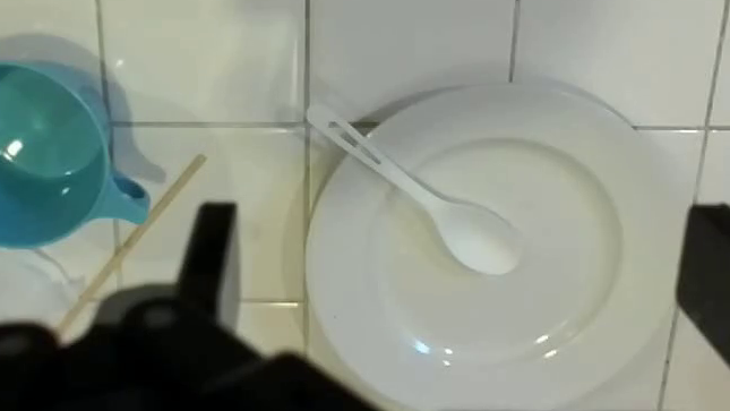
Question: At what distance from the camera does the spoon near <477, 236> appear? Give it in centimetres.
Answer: 48.7 cm

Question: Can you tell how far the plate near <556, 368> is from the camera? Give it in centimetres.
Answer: 51.9 cm

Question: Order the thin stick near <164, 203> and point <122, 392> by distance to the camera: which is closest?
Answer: point <122, 392>

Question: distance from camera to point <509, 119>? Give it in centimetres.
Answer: 45.5 cm

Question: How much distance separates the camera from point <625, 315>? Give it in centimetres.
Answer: 50.5 cm

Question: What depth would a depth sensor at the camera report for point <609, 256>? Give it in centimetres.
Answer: 49.8 cm

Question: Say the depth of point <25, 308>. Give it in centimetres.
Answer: 49.8 cm

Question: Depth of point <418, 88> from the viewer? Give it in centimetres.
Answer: 45.7 cm

